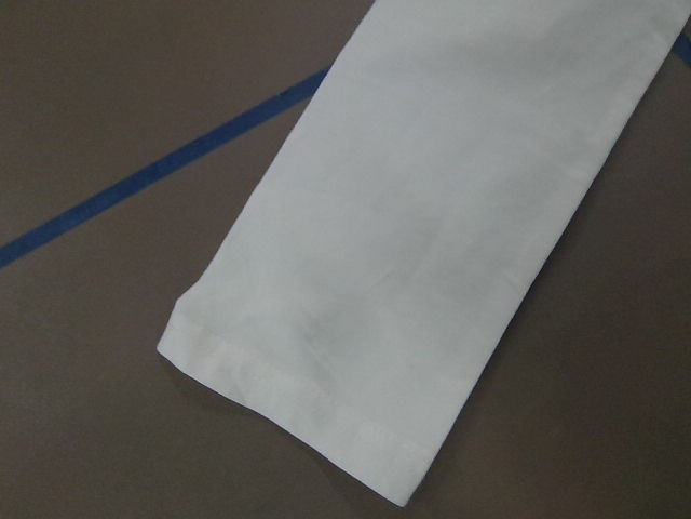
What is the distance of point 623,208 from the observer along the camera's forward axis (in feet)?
0.671

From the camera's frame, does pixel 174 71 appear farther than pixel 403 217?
Yes

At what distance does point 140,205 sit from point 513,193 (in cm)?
16.4

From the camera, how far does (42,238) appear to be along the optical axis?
231mm

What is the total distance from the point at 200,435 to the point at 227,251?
0.076 meters

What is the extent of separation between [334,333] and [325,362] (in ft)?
0.039

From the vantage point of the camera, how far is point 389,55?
229 millimetres

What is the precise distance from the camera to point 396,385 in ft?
0.643

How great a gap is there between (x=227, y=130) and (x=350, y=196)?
70 mm

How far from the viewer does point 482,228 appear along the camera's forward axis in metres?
0.204

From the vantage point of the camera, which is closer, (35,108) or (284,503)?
(284,503)

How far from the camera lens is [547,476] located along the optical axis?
18.3 centimetres

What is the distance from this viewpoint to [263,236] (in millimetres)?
215

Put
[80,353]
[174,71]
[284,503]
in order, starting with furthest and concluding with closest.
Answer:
1. [174,71]
2. [80,353]
3. [284,503]

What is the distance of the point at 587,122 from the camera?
0.691ft

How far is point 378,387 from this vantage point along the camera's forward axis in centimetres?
19.6

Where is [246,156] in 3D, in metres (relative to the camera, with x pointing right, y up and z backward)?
(-0.046, 0.049, -0.231)

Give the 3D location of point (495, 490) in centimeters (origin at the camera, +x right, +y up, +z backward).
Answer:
(5.5, -8.4, -18.4)

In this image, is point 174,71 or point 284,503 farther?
point 174,71

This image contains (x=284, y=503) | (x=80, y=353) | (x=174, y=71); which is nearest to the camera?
(x=284, y=503)

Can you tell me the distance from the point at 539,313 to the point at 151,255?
166mm

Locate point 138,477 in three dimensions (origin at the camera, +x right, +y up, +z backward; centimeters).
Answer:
(-8.2, -8.5, -19.9)

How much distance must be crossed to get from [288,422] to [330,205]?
0.090 m
